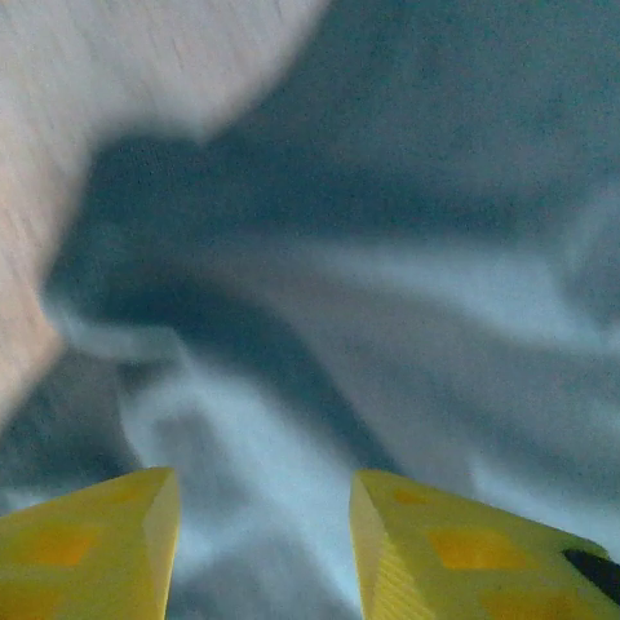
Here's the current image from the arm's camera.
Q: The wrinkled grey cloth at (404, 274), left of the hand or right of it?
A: Right
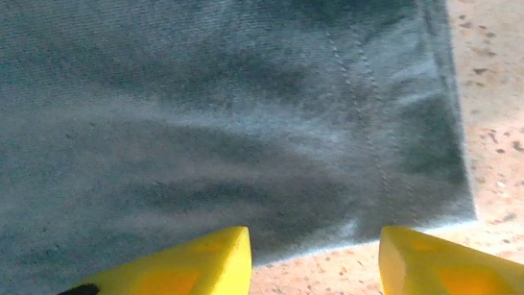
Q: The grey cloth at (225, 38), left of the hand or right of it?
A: Left
